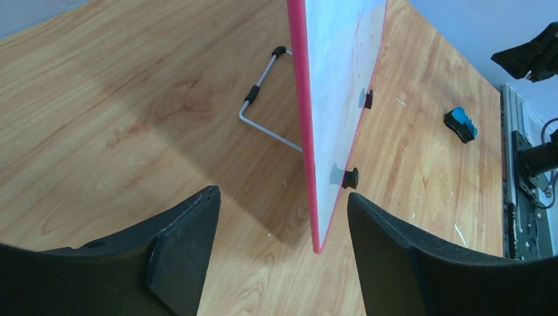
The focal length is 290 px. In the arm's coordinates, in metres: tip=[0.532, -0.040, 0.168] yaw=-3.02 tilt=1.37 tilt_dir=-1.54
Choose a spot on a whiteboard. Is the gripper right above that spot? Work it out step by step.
Whiteboard: pixel (322, 67)
Going straight down, the gripper lands at: (216, 245)
Error right in the image ≈ 0.004 m
Error up in the image ≈ 0.059 m
Image right, in the arm's axes = (cos(yaw), sin(yaw)) = (cos(-3.02), sin(-3.02)) = (-0.993, -0.121)
Image up, in the arm's axes = (-sin(yaw), cos(yaw)) = (0.121, -0.993)
Move = error right × image right + error up × image up = 0.004 × (-0.993, -0.121) + 0.059 × (0.121, -0.993) = (0.003, -0.059) m
Goal = tip + move = (0.532, -0.040) + (0.003, -0.059) = (0.535, -0.099) m
Length of the move = √(0.003² + (-0.059)²) = 0.059 m
Lined up (within 0.02 m)? 0.059 ≥ 0.02, so no
